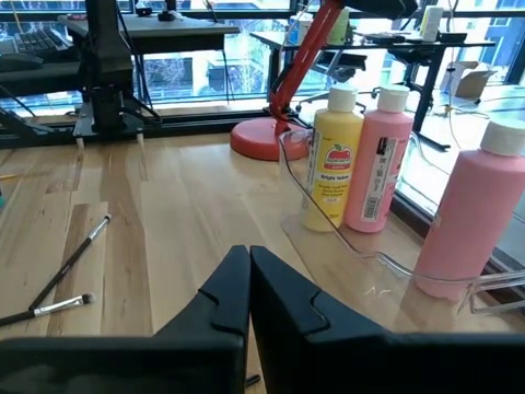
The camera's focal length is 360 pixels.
**Question:** Shift needed to aim at the white cap at x=508, y=132, excluding any forward motion? Roughly is fine.
**Answer:** Move 197 millimetres to the right and 11 millimetres up.

**Question:** how far ahead of the gripper tips is the yellow bottle at x=337, y=122 along its axis
Roughly is fine.
**Answer:** Something like 260 millimetres.

**Question:** What left-right shift would put the TCP in line with the yellow bottle at x=337, y=122? Roughly is fine.
**Answer:** 106 millimetres to the right to line up with the yellow bottle at x=337, y=122.

